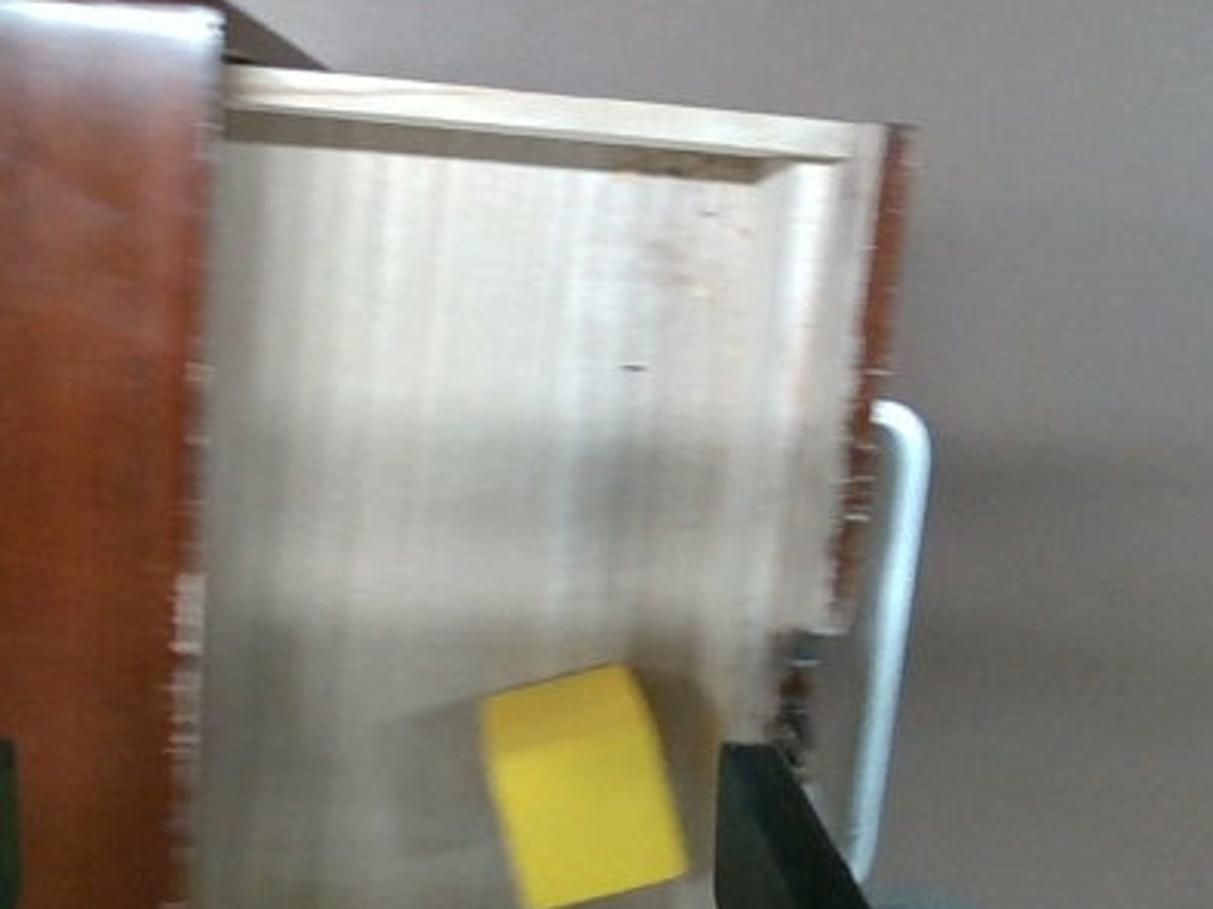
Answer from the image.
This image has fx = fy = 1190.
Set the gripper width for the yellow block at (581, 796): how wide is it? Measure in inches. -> approximately 2.0 inches
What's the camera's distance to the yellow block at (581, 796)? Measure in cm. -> approximately 34.7 centimetres
